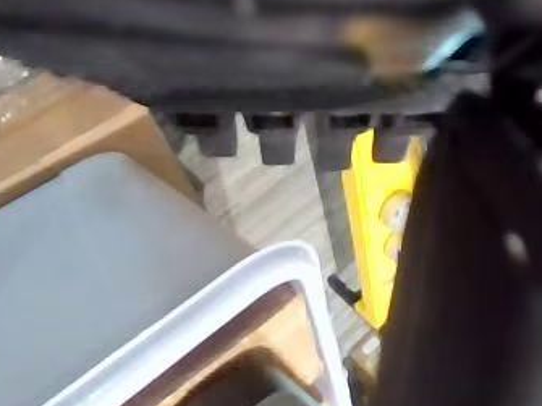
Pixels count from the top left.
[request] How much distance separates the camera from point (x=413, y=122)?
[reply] approx. 8.8 centimetres
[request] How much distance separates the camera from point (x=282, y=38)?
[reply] approx. 5.2 centimetres
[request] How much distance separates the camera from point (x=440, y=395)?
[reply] approx. 6.3 centimetres
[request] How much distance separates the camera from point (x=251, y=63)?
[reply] approx. 5.7 centimetres
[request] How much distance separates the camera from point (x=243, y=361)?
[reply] approx. 41.5 centimetres
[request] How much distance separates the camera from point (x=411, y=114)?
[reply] approx. 7.9 centimetres
